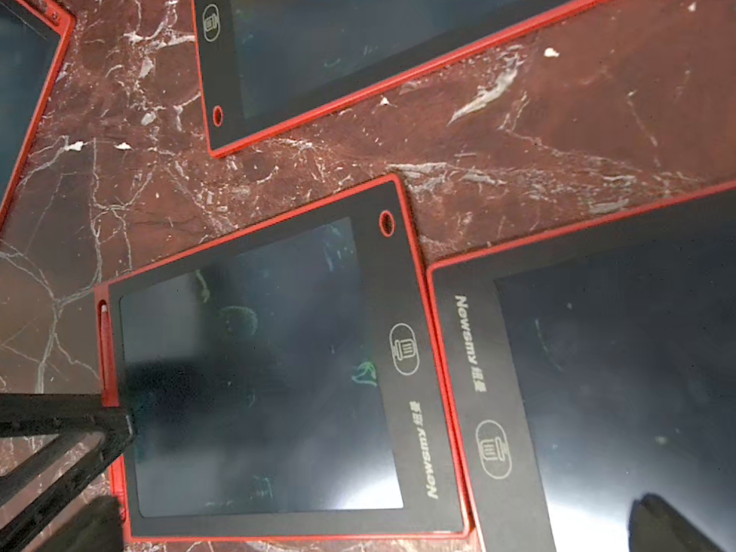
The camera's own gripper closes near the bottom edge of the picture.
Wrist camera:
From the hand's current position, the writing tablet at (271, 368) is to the left.
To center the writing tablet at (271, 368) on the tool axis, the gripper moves 5 cm to the left and 8 cm down.
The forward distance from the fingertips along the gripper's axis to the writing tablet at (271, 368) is 14 cm.
